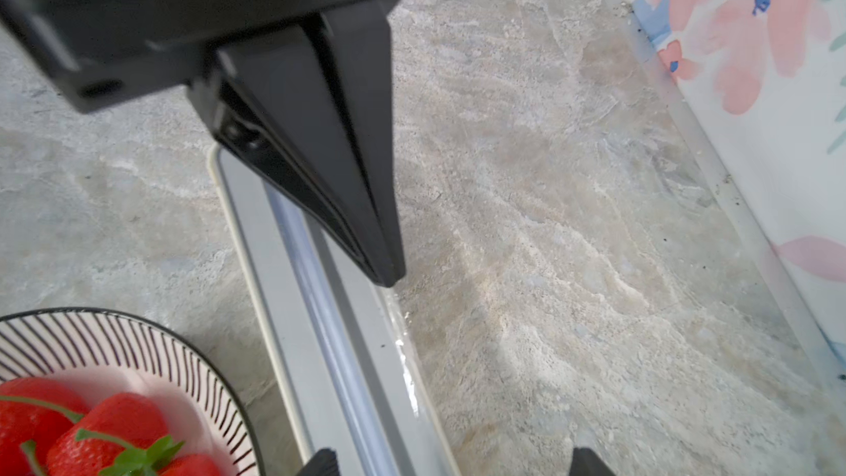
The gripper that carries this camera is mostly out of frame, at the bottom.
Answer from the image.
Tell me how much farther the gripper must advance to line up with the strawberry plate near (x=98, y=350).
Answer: 7.1 cm
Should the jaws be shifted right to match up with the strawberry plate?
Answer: no
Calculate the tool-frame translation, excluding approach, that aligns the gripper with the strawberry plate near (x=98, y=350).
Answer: left: 18.0 cm, then down: 2.0 cm
